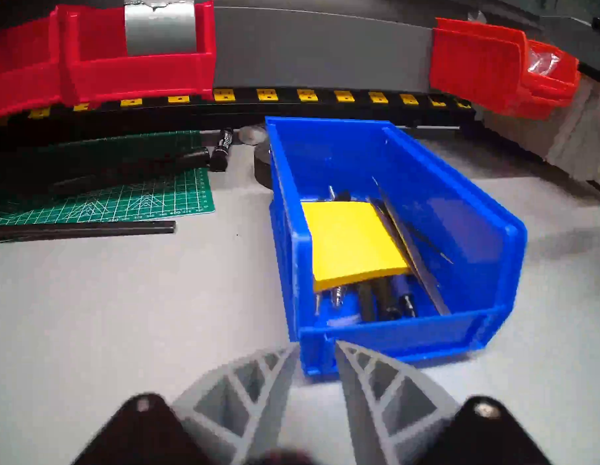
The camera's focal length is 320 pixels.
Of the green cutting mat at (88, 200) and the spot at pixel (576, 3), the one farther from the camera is the spot at pixel (576, 3).
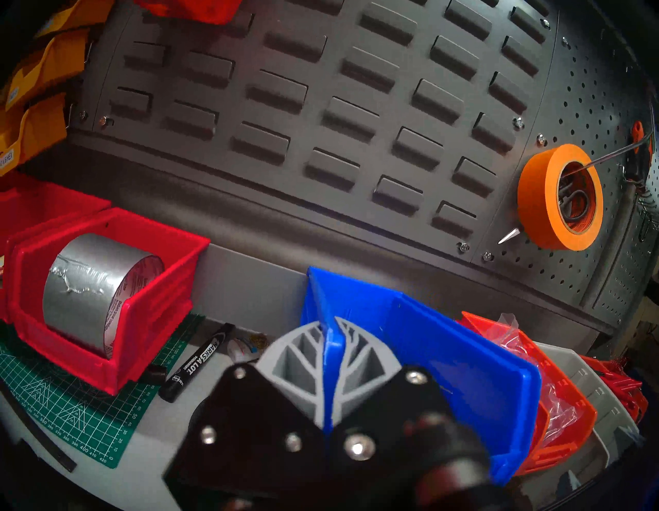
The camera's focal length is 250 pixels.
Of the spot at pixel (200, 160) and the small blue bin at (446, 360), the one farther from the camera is the spot at pixel (200, 160).
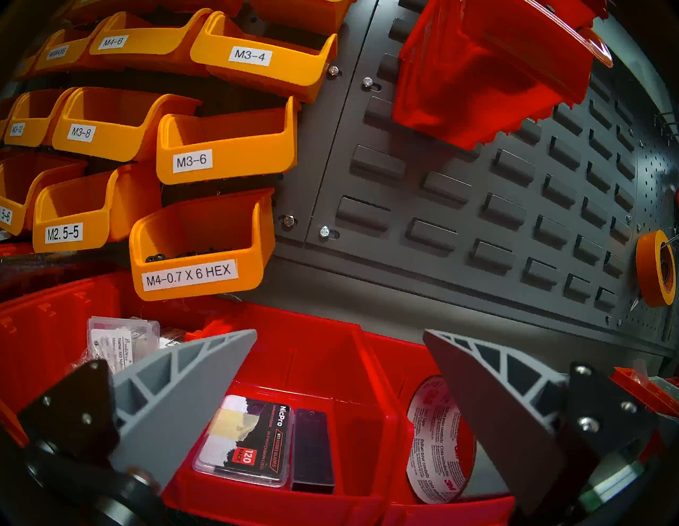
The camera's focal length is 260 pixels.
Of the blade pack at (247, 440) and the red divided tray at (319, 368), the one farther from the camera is the red divided tray.
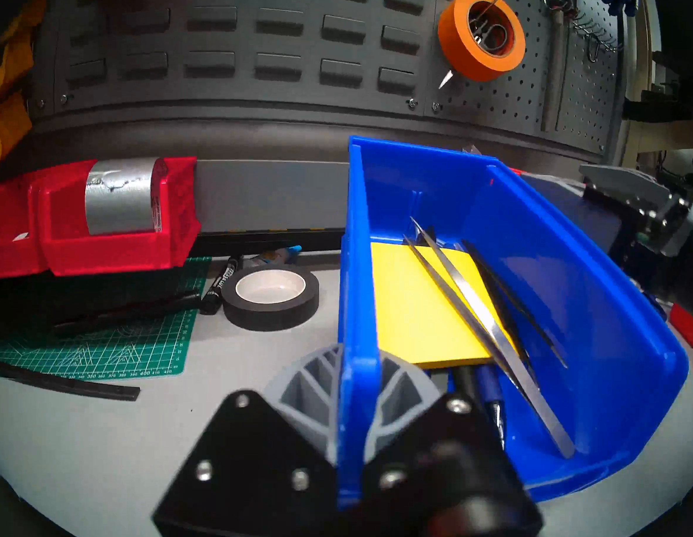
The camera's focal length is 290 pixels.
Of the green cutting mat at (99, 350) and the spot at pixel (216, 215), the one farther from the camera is the spot at pixel (216, 215).
